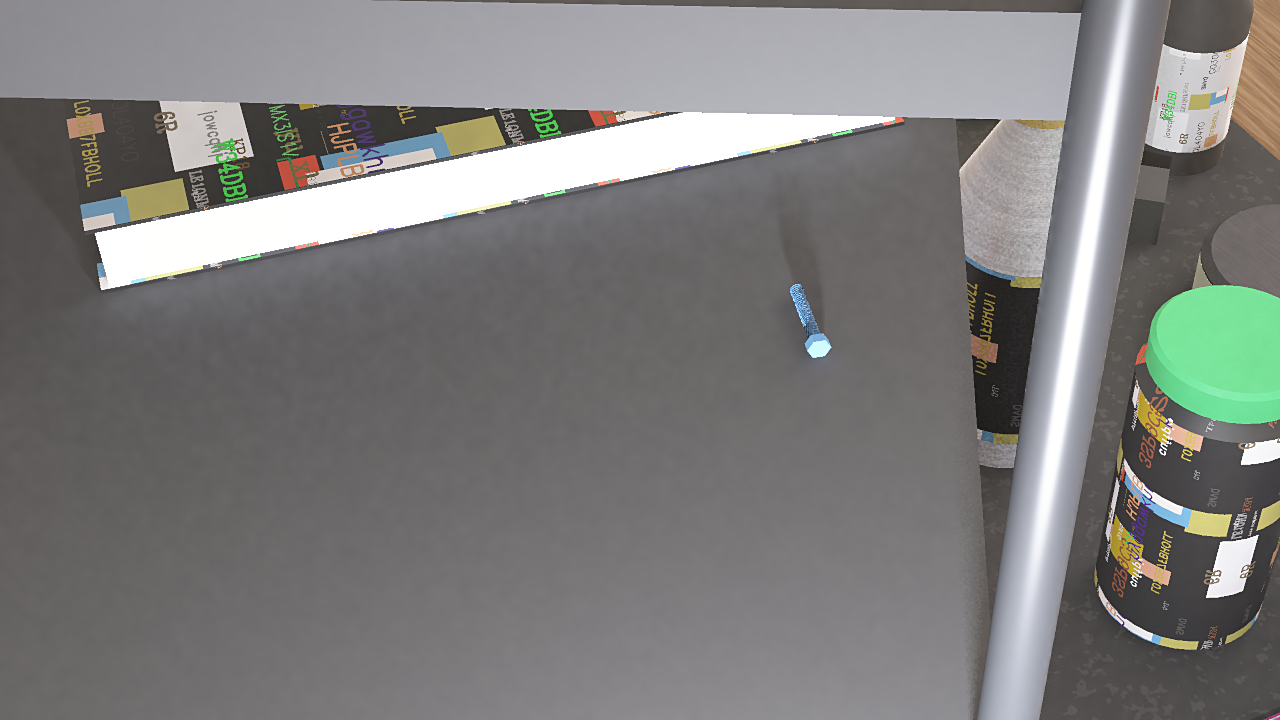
sensor-to-jar at 1197,473 distance ... 72.3 centimetres.
range to the bolt at 809,323 ... 43.9 centimetres.
the spot at pixel 519,256 depth estimate ... 46.4 centimetres.
